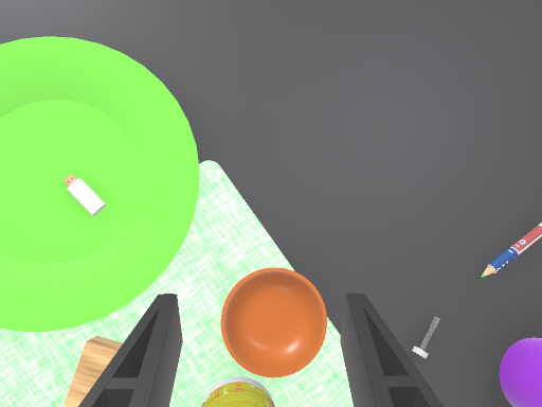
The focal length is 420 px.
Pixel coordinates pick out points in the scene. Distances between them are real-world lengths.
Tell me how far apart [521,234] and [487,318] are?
80 millimetres

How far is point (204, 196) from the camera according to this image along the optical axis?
0.350 m

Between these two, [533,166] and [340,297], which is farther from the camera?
[533,166]

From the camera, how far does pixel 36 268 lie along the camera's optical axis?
326mm

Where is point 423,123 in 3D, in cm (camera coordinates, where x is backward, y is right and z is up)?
(-37.8, 13.7, 7.2)

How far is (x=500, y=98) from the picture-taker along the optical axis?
1.275 feet

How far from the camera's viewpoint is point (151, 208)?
33.6 centimetres

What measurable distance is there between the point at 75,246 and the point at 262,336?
163mm

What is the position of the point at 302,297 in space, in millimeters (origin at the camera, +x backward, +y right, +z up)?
(-337, 25, -75)

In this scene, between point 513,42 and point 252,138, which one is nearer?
point 252,138

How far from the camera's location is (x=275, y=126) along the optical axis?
0.365 metres

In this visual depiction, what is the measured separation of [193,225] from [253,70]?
0.475 feet

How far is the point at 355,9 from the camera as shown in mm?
388

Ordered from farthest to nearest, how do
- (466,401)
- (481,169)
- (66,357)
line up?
(481,169) > (466,401) > (66,357)

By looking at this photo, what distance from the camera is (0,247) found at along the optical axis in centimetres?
32.7

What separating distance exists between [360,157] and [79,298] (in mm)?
254

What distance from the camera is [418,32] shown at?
1.281ft
